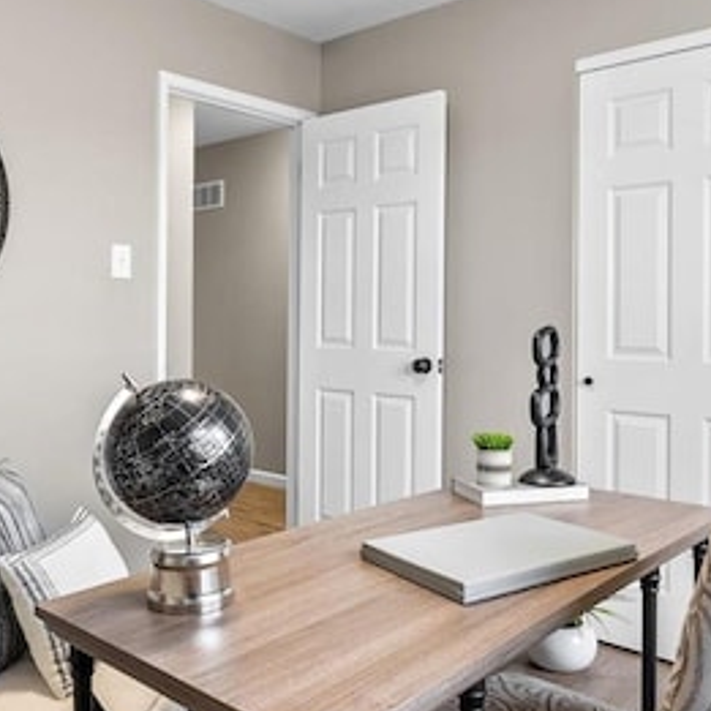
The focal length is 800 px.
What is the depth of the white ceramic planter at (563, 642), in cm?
163.6
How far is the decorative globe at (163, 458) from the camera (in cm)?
107.0
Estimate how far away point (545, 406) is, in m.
1.74
